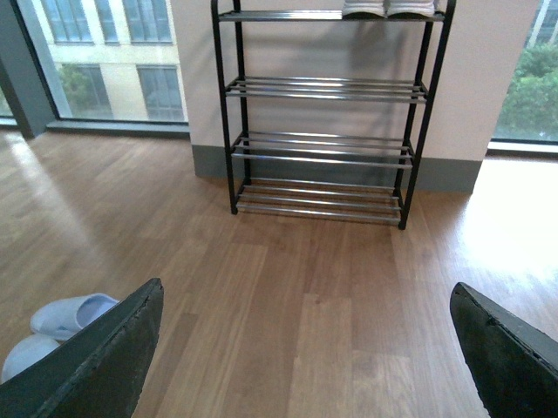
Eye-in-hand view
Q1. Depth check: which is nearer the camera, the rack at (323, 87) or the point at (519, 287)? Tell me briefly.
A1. The point at (519, 287) is in front.

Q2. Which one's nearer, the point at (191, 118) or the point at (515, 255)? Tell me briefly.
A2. The point at (515, 255), by the look of it.

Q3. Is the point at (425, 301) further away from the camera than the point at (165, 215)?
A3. no

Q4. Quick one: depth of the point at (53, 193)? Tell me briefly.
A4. Roughly 117.7 cm from the viewpoint.

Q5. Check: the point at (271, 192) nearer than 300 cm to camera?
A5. yes

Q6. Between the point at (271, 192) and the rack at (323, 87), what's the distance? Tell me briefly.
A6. Just about 37.5 cm.

